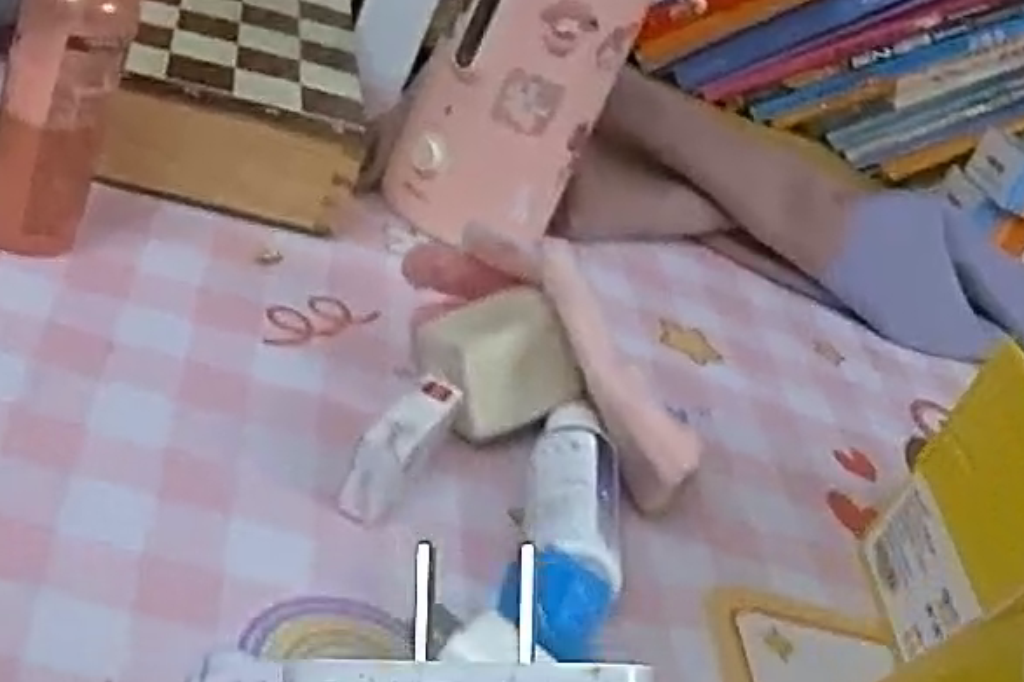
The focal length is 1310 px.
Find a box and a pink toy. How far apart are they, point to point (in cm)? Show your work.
Box: at (1012, 171), depth ≈ 82.4 cm
Pink toy: at (508, 100), depth ≈ 57.9 cm
Gap across the image ≈ 35.4 cm
Depth gap = 82.4 − 57.9 = 24.5 cm
Distance = √(gap across the image² + depth gap²) = √(35.4² + 24.5²) = 43.1 cm
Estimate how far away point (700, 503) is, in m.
0.536
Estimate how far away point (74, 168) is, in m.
0.466
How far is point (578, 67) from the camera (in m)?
0.572
